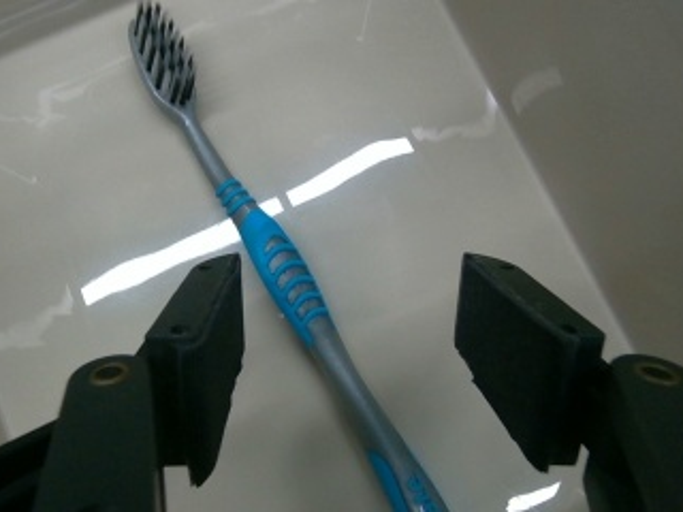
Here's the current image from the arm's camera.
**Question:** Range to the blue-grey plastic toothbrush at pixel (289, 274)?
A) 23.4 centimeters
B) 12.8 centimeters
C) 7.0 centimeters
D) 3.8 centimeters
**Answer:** B) 12.8 centimeters

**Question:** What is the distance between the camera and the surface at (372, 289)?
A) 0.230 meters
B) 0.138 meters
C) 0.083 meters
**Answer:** B) 0.138 meters

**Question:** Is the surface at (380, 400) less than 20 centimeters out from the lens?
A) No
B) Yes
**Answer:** B) Yes

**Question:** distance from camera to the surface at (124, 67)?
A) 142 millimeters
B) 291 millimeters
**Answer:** A) 142 millimeters

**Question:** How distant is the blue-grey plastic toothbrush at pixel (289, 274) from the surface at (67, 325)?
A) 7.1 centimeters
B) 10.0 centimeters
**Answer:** A) 7.1 centimeters

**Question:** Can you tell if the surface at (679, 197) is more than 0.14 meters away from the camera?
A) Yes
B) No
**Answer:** B) No

